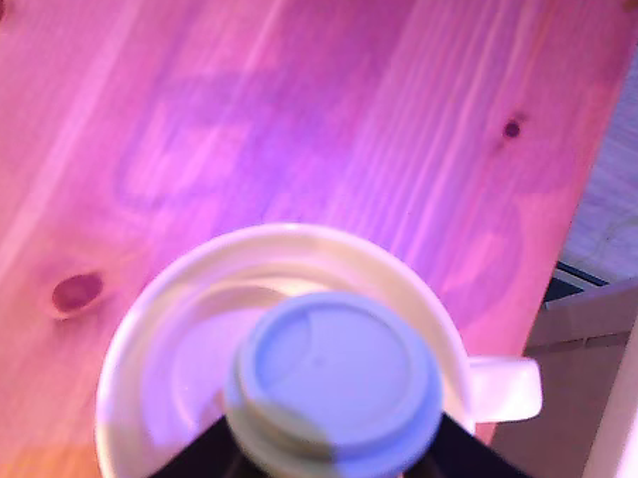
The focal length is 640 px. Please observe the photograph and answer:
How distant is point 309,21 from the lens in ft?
0.775

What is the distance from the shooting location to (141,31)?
8.89 inches

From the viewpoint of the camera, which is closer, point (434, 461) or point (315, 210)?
point (434, 461)

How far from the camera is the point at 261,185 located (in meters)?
0.225

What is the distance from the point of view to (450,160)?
9.34 inches

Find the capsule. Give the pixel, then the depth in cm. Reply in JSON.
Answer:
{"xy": [335, 381], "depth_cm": 9.2}

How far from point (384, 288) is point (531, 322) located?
10.3 centimetres

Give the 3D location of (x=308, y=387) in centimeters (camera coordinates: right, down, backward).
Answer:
(-0.2, 2.1, -9.1)

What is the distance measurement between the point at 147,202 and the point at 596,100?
17.1cm

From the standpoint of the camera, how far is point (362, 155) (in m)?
0.232

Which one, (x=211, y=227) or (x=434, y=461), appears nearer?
(x=434, y=461)

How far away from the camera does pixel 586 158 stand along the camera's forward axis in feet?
0.806

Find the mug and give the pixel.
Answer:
(153,372)

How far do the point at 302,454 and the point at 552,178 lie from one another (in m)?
0.187

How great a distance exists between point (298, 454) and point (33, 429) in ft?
0.488

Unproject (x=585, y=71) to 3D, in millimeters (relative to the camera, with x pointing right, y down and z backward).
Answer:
(101, -64, -251)

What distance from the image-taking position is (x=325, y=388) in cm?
9.1

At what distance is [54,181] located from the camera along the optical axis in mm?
214
